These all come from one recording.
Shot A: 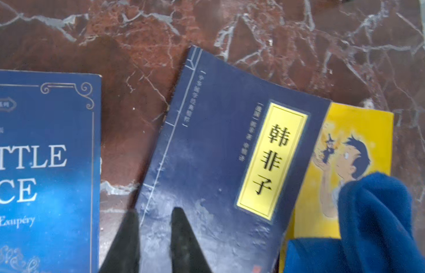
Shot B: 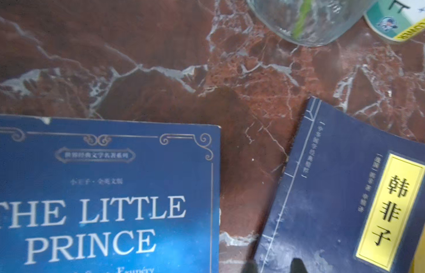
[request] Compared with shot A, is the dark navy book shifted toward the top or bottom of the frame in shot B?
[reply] bottom
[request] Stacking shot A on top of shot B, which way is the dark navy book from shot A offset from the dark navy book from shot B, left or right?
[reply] left
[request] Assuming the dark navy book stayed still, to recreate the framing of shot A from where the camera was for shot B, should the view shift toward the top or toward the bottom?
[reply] toward the bottom
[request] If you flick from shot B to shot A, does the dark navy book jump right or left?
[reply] left
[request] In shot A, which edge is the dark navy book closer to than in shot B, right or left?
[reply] left
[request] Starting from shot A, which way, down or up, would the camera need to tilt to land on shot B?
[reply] up
